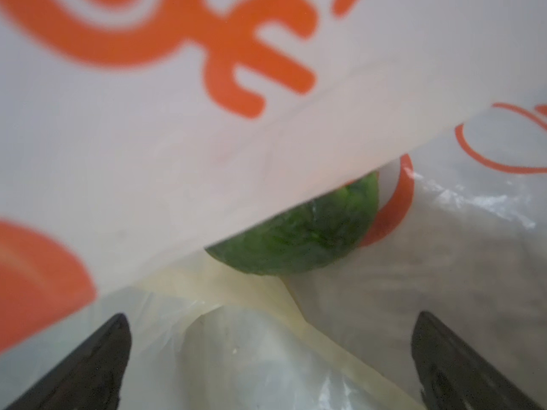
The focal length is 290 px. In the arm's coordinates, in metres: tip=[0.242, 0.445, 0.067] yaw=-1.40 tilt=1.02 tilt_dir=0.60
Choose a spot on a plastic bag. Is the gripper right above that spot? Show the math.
Plastic bag: pixel (532, 238)
Spot straight below the gripper: (325, 319)
Offset right in the image ≈ 0.079 m
Offset up in the image ≈ 0.025 m
Image right, in the arm's axes = (cos(yaw), sin(yaw)) = (cos(-1.40), sin(-1.40)) = (0.170, -0.985)
Image up, in the arm's axes = (-sin(yaw), cos(yaw)) = (0.985, 0.170)
Move = offset right * image right + offset up * image up = 0.079 * (0.170, -0.985) + 0.025 * (0.985, 0.170) = (0.038, -0.074) m
New position = tip + move = (0.242, 0.445) + (0.038, -0.074) = (0.280, 0.371) m
Distance to move = sqrt(0.038^2 + (-0.074)^2) = 0.083 m
Lined up (within 0.02 m)? 0.083 >= 0.02, so no
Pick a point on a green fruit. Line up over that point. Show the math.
Green fruit: pixel (308, 236)
Spot straight below the gripper: (325, 319)
Offset right in the image ≈ 0.010 m (measured parallel to the ground, though from here the point appears left of the landing spot)
Offset up in the image ≈ 0.029 m
Image right, in the arm's axes = (cos(yaw), sin(yaw)) = (cos(-1.40), sin(-1.40)) = (0.170, -0.985)
Image up, in the arm's axes = (-sin(yaw), cos(yaw)) = (0.985, 0.170)
Move = offset right * image right + offset up * image up = 0.010 * (0.170, -0.985) + 0.029 * (0.985, 0.170) = (0.030, -0.005) m
New position = tip + move = (0.242, 0.445) + (0.030, -0.005) = (0.272, 0.440) m
Distance to move = sqrt(0.030^2 + (-0.005)^2) = 0.030 m
Lined up before moving (within 0.02 m)? 0.030 >= 0.02, so no
